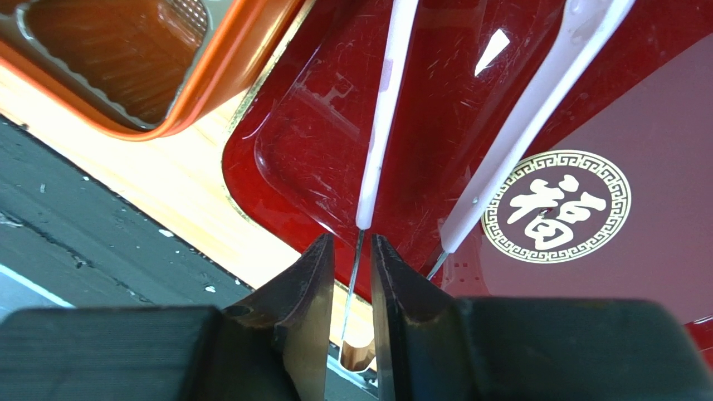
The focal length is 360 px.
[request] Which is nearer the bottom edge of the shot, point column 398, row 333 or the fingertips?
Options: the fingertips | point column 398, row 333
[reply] point column 398, row 333
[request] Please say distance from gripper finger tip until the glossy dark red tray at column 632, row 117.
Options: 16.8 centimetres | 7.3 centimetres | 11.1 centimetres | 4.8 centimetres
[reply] 11.1 centimetres
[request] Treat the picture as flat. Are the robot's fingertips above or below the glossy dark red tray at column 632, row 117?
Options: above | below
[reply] below
